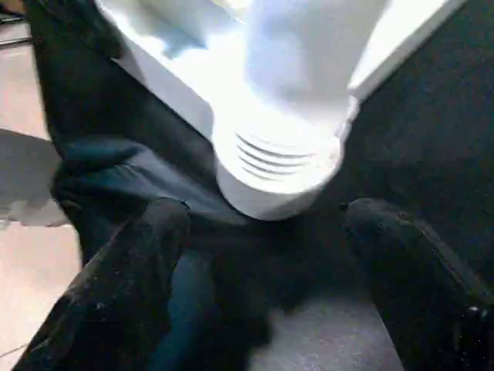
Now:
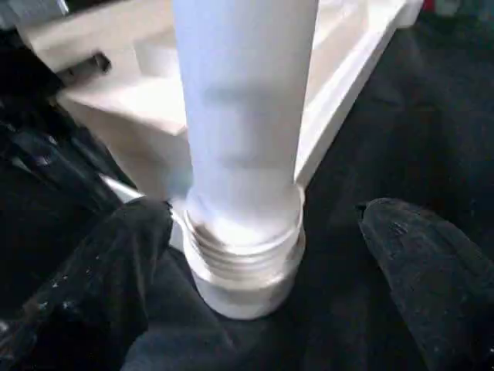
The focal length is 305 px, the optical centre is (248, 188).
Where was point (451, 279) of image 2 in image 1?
on the gripper
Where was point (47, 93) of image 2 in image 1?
out of view
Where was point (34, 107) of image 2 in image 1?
out of view
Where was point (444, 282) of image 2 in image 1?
on the gripper
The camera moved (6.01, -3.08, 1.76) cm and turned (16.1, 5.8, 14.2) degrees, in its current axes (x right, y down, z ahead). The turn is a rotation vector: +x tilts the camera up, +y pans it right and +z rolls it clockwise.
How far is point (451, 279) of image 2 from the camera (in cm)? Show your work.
Match in image 1: it moves with the camera, so can't triangulate
Depth by eye ≈ 6.3 cm
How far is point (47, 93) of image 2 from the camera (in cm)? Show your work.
Match in image 1: out of view, so can't triangulate
Depth by eye ≈ 17.7 cm
